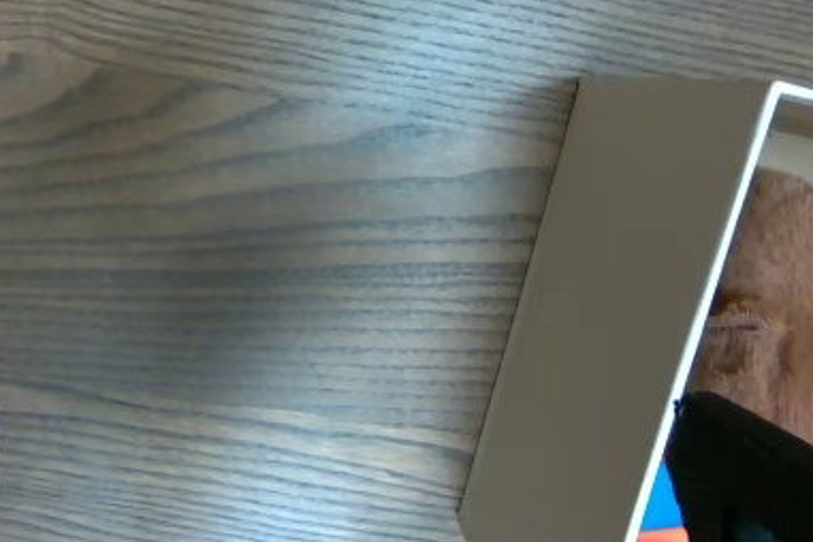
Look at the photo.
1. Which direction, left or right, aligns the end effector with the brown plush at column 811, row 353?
right
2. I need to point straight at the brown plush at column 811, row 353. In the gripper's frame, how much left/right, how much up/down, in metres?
right 0.117, then down 0.042
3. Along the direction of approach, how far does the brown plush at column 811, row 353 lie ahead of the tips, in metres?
0.061
